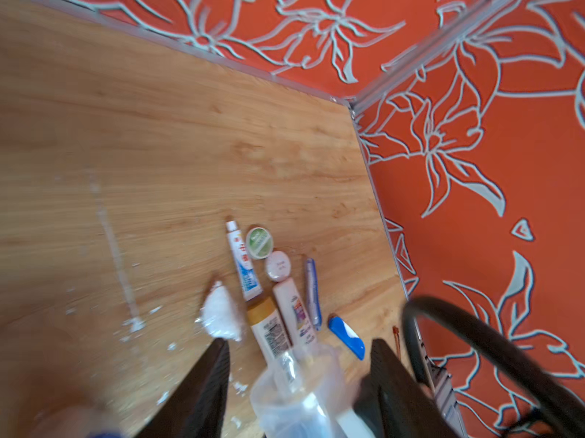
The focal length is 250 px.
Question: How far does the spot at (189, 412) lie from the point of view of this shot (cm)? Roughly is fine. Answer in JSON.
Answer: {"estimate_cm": 7}

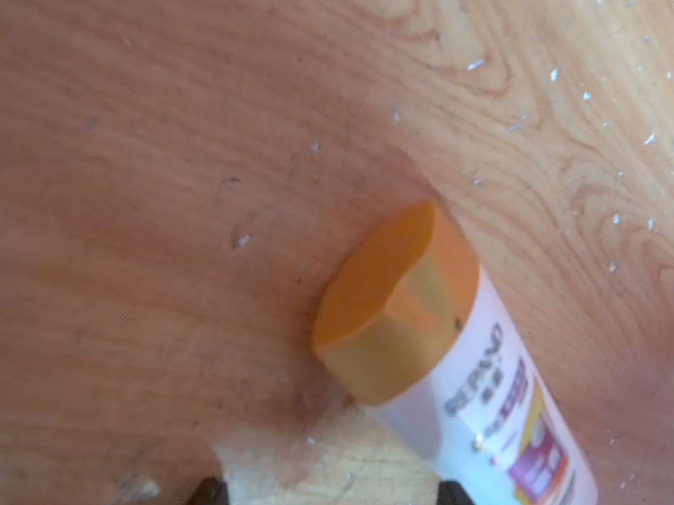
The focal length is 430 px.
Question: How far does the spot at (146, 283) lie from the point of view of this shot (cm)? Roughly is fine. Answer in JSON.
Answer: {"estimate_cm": 8}

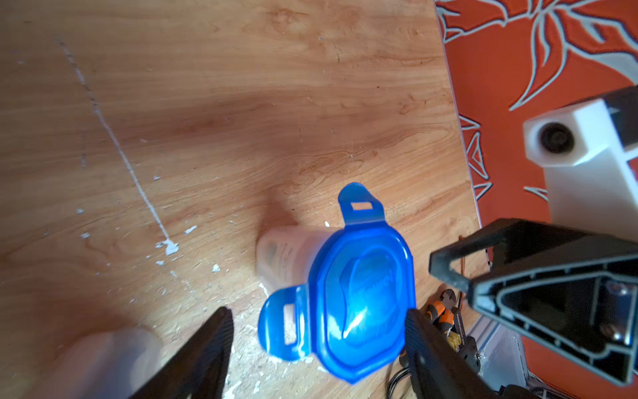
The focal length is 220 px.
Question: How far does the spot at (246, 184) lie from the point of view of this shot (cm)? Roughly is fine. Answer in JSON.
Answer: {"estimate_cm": 24}

